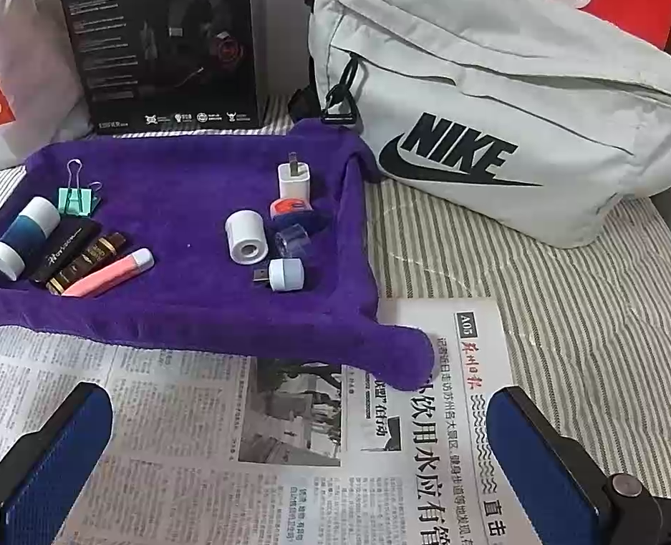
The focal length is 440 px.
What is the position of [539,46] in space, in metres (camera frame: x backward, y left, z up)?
(-0.311, -0.178, 0.190)

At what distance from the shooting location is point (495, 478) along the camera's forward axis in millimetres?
231

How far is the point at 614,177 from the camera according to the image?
29.1 centimetres

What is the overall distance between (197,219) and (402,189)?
19.2 cm

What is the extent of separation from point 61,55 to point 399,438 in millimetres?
504

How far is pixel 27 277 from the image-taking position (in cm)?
31.0

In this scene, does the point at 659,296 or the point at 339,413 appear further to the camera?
the point at 659,296

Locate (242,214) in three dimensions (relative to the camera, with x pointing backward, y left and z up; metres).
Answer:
(-0.329, 0.071, 0.044)

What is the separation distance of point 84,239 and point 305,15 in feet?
1.16

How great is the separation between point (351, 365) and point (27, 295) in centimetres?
23.8

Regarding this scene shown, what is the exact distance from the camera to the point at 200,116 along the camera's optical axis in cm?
46.0

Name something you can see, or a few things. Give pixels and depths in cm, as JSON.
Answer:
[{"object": "purple cloth", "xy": [177, 183], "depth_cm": 39.9}]

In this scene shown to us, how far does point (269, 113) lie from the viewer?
50.4 cm

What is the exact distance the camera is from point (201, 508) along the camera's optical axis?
0.21m

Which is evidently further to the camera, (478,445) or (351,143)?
(351,143)

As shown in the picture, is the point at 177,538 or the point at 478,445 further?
the point at 478,445

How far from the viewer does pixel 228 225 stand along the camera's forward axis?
32.9cm

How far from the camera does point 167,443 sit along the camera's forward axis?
9.50 inches
